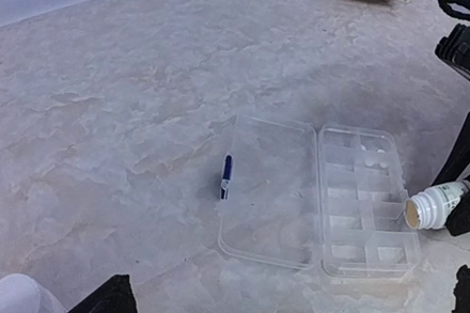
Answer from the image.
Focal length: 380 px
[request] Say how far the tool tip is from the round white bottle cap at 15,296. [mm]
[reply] about 135 mm
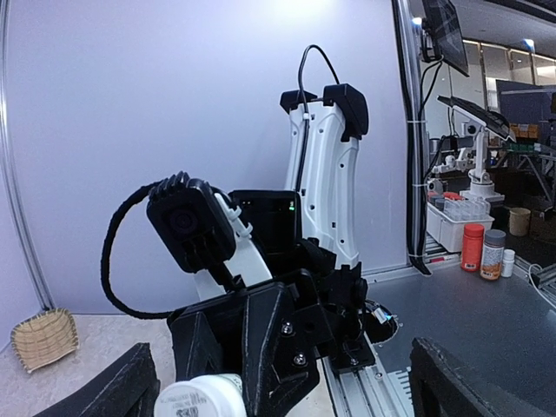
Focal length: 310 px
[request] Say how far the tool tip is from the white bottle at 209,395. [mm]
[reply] about 27 mm
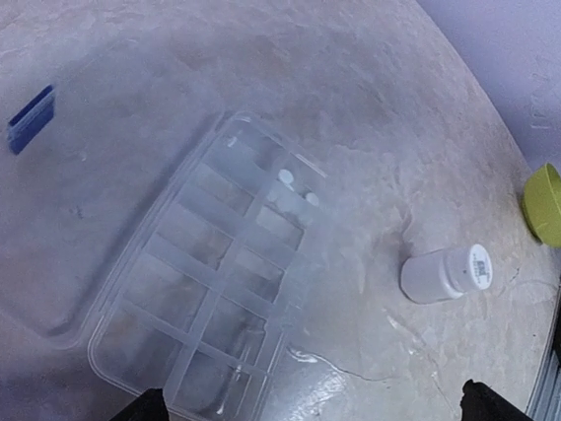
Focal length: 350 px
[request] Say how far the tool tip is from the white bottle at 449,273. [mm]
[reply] about 112 mm
